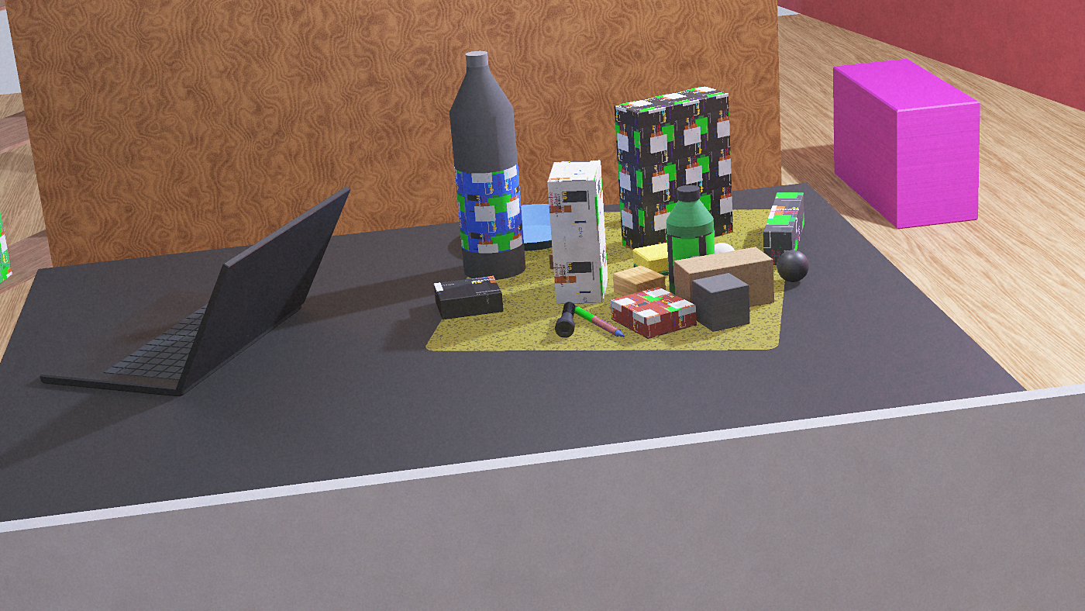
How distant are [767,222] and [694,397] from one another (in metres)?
0.494

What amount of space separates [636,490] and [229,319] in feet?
2.437

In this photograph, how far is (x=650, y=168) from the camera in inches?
95.05

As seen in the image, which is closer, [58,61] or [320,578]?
[320,578]

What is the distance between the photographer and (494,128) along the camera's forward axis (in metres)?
2.328

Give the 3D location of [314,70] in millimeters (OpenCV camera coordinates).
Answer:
(-364, -375, 2746)

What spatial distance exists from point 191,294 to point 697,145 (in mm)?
742

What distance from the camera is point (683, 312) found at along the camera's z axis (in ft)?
7.112

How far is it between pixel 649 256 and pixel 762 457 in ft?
2.778

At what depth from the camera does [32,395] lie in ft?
6.965

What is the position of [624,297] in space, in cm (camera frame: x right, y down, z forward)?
(10.5, -1.0, 221.7)

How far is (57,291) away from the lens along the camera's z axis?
97.92 inches

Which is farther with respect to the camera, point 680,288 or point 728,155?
point 728,155

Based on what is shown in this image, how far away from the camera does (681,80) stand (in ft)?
9.317

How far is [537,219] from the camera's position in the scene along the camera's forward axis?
8.579ft

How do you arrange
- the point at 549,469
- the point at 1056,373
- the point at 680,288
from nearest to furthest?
1. the point at 549,469
2. the point at 680,288
3. the point at 1056,373

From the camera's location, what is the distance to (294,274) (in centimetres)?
223.7

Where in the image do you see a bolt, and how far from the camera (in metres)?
(566,321), 2.166 metres
